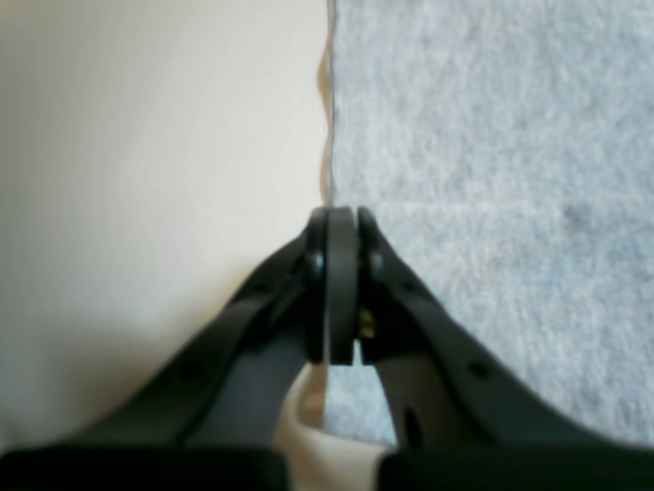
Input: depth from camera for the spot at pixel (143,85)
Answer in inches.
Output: It's about 10.3 inches away.
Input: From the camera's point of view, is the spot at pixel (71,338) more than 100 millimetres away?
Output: Yep
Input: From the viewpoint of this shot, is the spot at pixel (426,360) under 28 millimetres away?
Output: Nope
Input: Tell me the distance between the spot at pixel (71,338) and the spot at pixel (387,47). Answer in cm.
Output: My estimate is 27.9 centimetres.
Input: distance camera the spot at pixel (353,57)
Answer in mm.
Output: Approximately 194 millimetres.
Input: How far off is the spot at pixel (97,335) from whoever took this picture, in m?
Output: It's roughly 0.252 metres from the lens.
